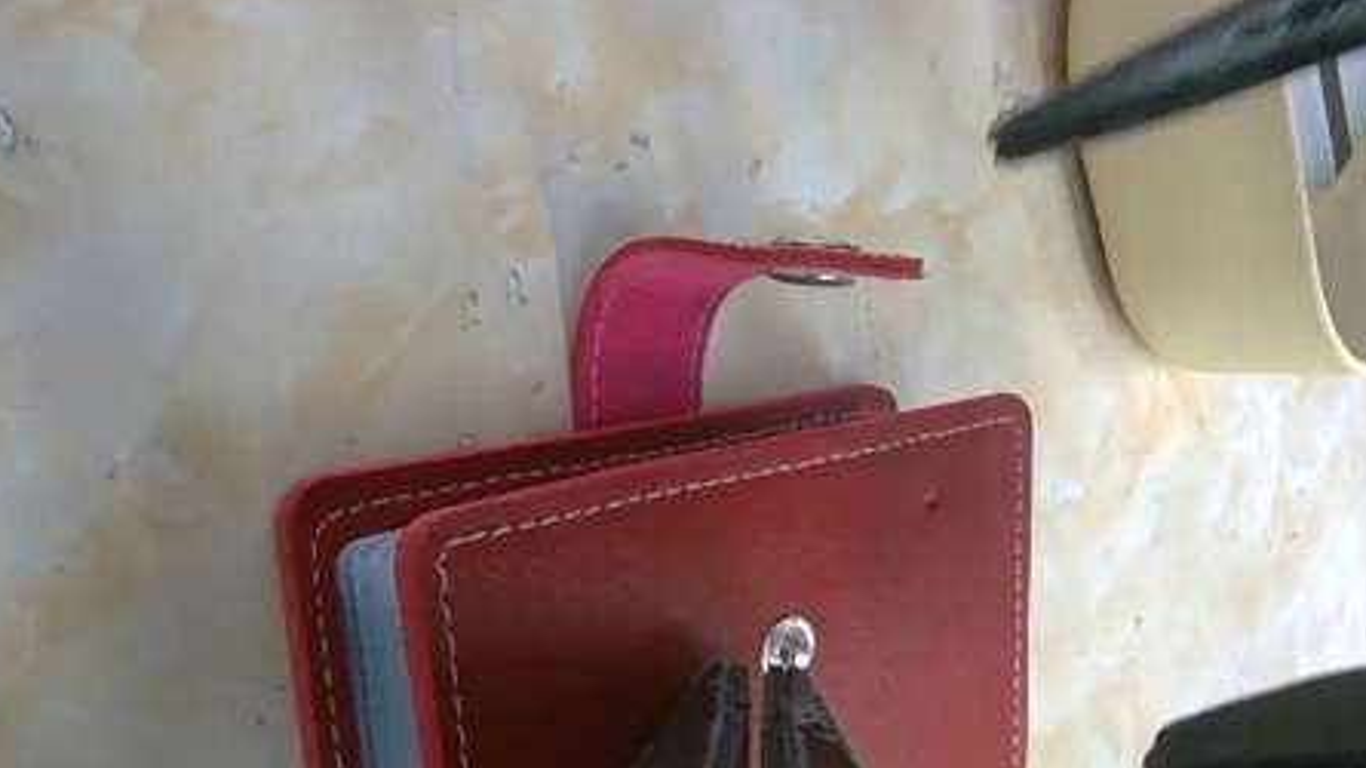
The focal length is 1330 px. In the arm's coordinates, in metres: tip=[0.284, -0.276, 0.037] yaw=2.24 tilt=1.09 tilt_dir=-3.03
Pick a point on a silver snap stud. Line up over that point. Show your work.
Silver snap stud: pixel (787, 637)
Going straight down, the gripper lands at: (588, 677)
Gap right in the image ≈ 0.008 m
Gap up in the image ≈ 0.007 m
Image right, in the arm's axes = (cos(yaw), sin(yaw)) = (cos(2.24), sin(2.24)) = (-0.620, 0.784)
Image up, in the arm's axes = (-sin(yaw), cos(yaw)) = (-0.784, -0.620)
Move = gap right × image right + gap up × image up = 0.008 × (-0.620, 0.784) + 0.007 × (-0.784, -0.620) = (-0.010, 0.002) m
Goal = tip + move = (0.284, -0.276) + (-0.010, 0.002) = (0.274, -0.274) m
Distance to move = √((-0.010)² + 0.002²) = 0.010 m
Lined up before the move (within 0.02 m)? 0.010 < 0.02, so yes
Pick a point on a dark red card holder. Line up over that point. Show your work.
Dark red card holder: pixel (655, 545)
Going straight down, the gripper lands at: (588, 677)
Gap right in the image ≈ -0.014 m (measured parallel to the ground, though from here the point appears right of the landing spot)
Gap up in the image ≈ 0.018 m
Image right, in the arm's axes = (cos(yaw), sin(yaw)) = (cos(2.24), sin(2.24)) = (-0.620, 0.784)
Image up, in the arm's axes = (-sin(yaw), cos(yaw)) = (-0.784, -0.620)
Move = gap right × image right + gap up × image up = -0.014 × (-0.620, 0.784) + 0.018 × (-0.784, -0.620) = (-0.005, -0.022) m
Goal = tip + move = (0.284, -0.276) + (-0.005, -0.022) = (0.279, -0.298) m
Distance to move = √((-0.005)² + (-0.022)²) = 0.023 m
Lined up before the move (within 0.02 m)? 0.023 ≥ 0.02, so no
